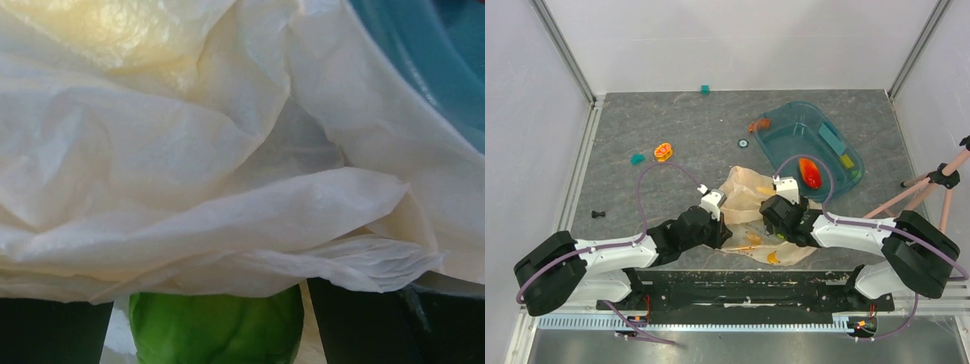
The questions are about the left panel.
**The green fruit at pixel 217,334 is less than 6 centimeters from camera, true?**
No.

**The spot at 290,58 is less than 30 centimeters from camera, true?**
Yes.

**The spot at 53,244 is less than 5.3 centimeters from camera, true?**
No.

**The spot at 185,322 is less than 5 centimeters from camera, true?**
No.

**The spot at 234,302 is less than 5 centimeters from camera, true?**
No.

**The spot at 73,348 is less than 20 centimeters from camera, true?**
Yes.

